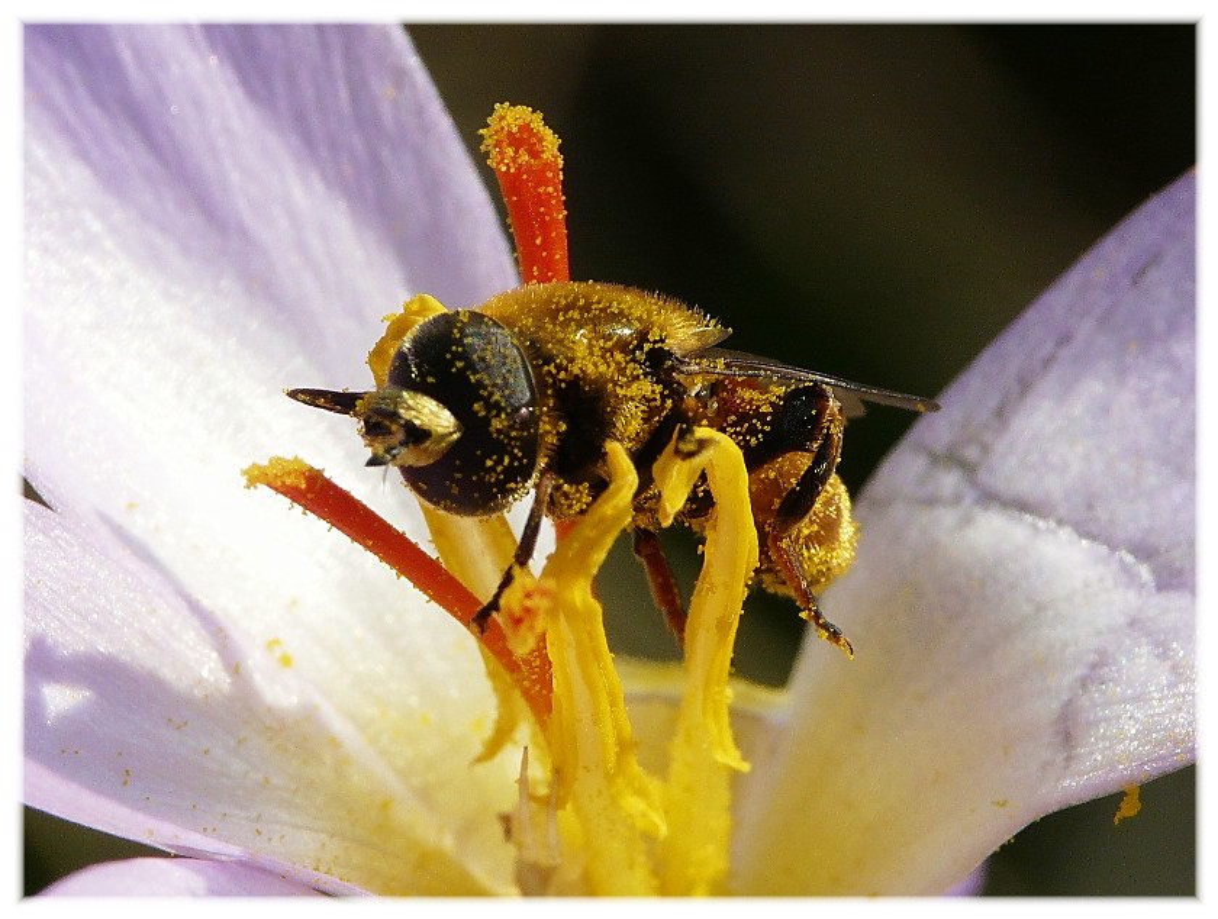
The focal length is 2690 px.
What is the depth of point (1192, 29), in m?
0.047
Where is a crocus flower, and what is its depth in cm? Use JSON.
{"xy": [382, 687], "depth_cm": 4.8}
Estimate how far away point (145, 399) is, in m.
0.046
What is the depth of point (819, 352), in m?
0.056
